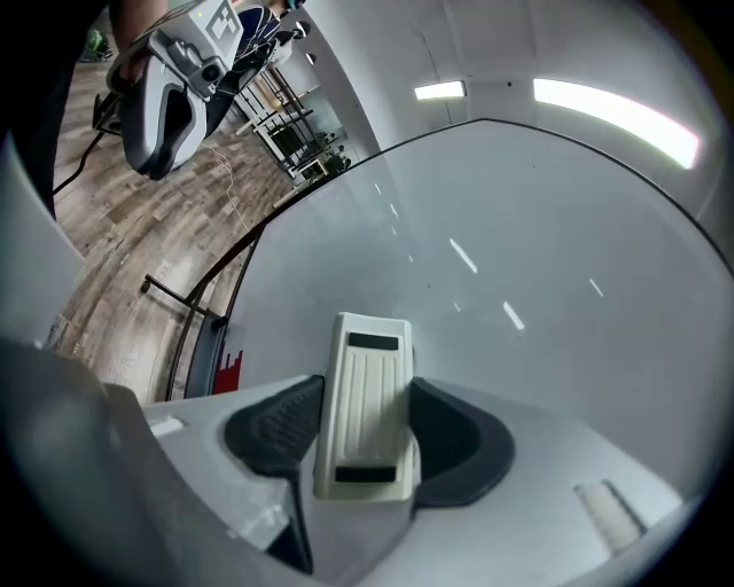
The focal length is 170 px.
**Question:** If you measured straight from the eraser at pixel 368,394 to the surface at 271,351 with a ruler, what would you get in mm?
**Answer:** 159 mm

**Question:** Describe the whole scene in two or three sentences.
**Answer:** A gripper with black fingertips holds a pale, ridged rectangular object with two black strips over a glossy white surface with a dark edge. At the upper left, a hand holds another gripper device above a wood-look floor, with shelving and plants in the background. Bright lights shine on the ceiling.

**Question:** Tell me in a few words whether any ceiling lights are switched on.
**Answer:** Yes, they're on.

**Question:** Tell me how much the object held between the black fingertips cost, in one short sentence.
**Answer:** I can't tell its price from the photo.

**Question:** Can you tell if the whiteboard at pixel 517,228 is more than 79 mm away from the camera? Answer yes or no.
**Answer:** yes

